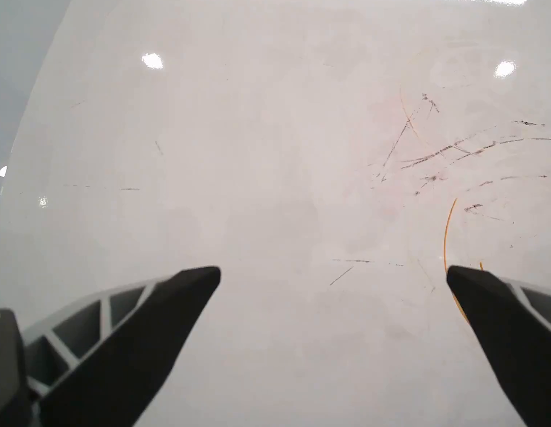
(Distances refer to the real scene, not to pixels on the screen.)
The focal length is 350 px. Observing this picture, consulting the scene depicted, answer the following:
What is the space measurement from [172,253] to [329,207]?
0.163 meters

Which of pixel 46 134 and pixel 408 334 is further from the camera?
pixel 46 134

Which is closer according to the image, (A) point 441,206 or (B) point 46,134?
(A) point 441,206

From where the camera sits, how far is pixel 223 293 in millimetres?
351

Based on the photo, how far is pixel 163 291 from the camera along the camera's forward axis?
9.3 cm

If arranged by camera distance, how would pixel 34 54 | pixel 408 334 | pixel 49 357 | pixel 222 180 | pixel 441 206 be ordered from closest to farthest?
pixel 49 357
pixel 408 334
pixel 441 206
pixel 222 180
pixel 34 54

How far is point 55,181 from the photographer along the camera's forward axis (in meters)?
0.401

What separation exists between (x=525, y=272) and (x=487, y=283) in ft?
0.991

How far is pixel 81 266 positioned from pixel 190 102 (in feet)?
0.686

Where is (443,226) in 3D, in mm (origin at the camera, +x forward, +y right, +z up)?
(337, 168, -15)

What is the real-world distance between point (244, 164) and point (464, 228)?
0.240m

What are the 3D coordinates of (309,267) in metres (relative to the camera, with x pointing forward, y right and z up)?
(0.345, 0.032, -0.054)

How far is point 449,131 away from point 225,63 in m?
0.275

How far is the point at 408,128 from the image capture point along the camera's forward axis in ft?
1.204

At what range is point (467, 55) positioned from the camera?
0.380 m

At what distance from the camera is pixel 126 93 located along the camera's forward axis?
0.418 meters

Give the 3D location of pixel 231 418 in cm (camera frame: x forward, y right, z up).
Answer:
(32.1, -4.2, -18.5)

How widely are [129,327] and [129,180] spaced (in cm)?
33.9

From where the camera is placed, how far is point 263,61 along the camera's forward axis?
0.408 m

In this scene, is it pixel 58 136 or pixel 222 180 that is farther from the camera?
pixel 58 136

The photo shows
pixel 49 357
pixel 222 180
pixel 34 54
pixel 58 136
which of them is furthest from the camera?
pixel 34 54

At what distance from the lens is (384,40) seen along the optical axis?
1.304 ft

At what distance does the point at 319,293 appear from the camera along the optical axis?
0.338 metres
